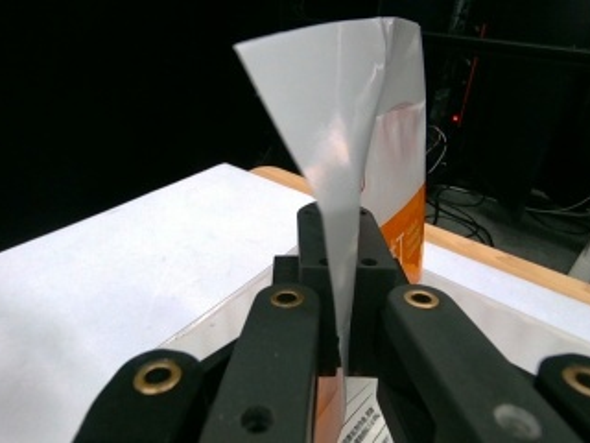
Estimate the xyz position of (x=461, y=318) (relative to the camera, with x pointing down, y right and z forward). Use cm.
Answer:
(1.6, 2.8, 6.6)

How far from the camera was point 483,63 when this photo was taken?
1.658 m

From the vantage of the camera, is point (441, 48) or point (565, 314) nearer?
point (565, 314)

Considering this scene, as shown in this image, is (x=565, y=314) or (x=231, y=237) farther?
(x=231, y=237)

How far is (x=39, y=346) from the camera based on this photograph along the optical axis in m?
0.273

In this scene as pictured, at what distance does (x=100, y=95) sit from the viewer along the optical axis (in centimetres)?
88.0

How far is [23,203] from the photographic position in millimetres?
822

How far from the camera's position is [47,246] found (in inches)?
14.61

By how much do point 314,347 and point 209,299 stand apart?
0.265m

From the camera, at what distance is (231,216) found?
419mm

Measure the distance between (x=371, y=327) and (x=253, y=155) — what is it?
131.4 cm

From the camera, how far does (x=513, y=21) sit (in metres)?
1.486

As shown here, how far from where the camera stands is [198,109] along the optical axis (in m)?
1.111

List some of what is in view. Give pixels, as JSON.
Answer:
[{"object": "snack pouch", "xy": [367, 185]}]

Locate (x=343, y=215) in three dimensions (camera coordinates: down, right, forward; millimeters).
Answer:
(-1, 9, 75)

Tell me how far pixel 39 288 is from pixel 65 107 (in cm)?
64.6

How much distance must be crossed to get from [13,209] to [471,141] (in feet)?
5.593

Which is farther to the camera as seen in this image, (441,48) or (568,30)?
(568,30)
